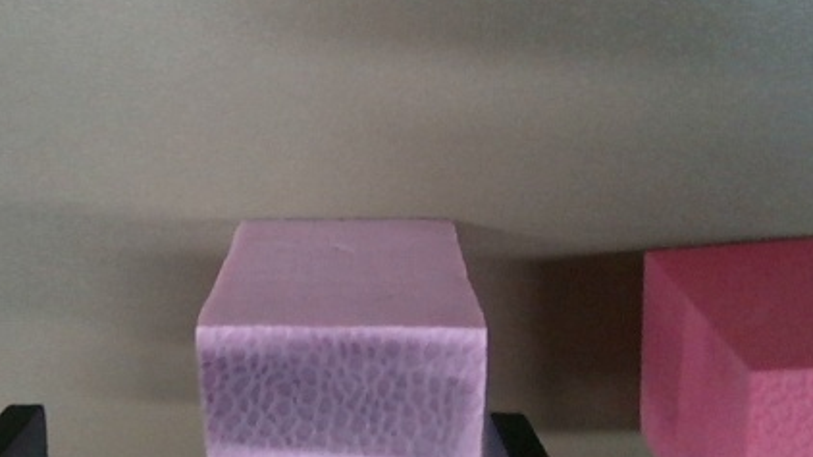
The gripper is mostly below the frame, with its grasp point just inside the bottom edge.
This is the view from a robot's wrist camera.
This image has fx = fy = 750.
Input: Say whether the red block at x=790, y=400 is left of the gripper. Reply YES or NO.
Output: NO
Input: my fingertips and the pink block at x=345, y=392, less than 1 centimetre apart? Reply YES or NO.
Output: NO
